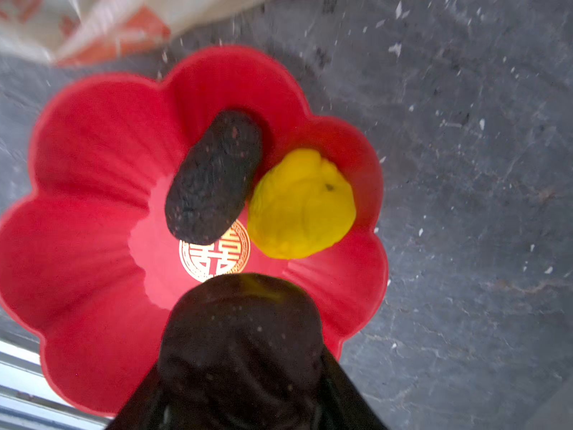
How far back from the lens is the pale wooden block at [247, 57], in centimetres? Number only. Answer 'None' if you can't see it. None
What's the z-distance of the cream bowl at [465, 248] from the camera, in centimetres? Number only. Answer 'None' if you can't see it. None
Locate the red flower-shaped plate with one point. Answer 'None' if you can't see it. [87, 224]
